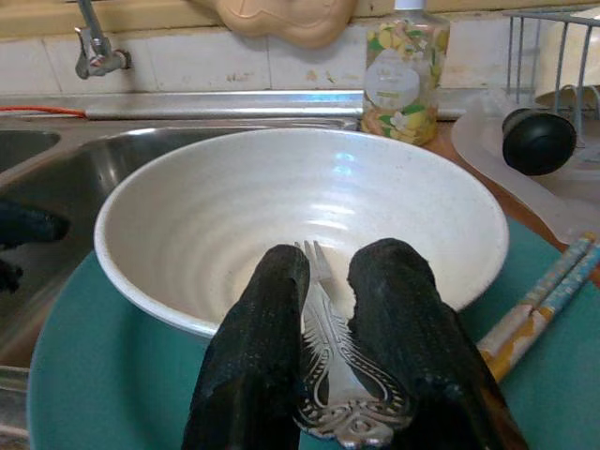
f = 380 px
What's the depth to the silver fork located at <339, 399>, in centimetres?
6.4

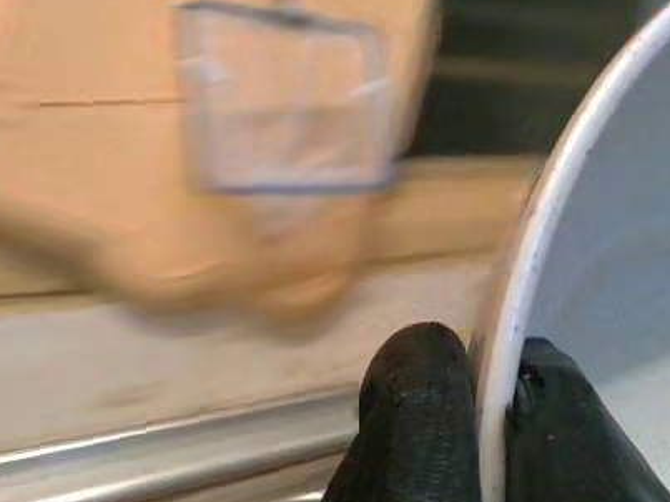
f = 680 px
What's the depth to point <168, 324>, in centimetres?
43.6

